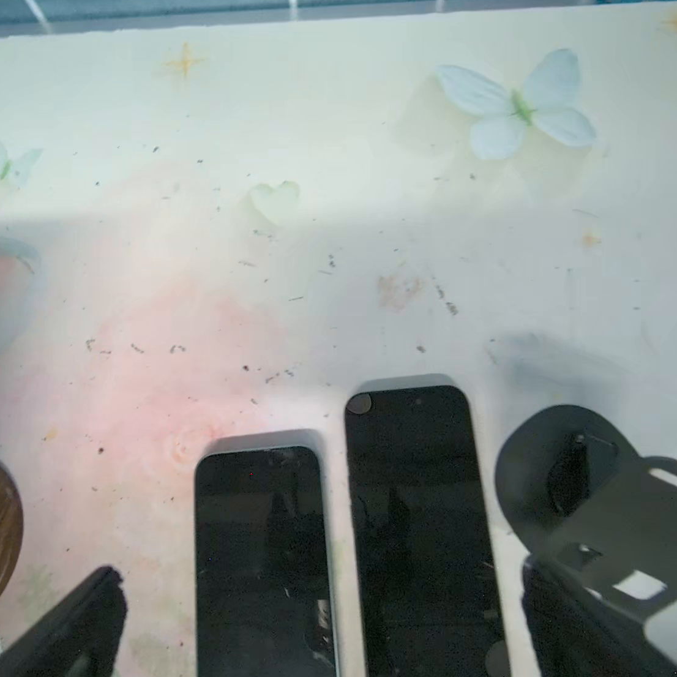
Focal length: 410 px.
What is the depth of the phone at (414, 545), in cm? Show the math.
Actual size ≈ 7.0 cm
Edges: (356, 551), (488, 538)
Apparent size = √((488 - 356)² + (551 - 538)²) = 133 px
Distance = focal length × actual size / apparent size = 410 × 7.0 / 133 = 21.6 cm
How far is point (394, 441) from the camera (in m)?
0.23
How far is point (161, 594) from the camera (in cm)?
22.4
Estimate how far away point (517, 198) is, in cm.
28.2
